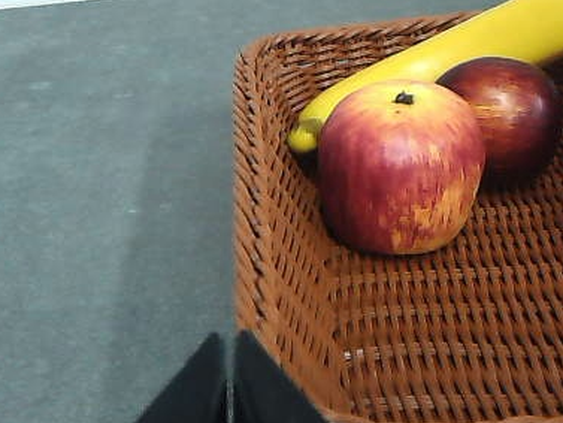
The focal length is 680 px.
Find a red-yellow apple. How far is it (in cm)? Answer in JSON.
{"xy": [400, 162], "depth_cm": 26.4}
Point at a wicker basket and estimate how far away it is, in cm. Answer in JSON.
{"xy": [520, 359], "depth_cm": 24.9}
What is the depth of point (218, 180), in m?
0.39
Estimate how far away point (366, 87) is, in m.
0.29
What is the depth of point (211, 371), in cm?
10.4
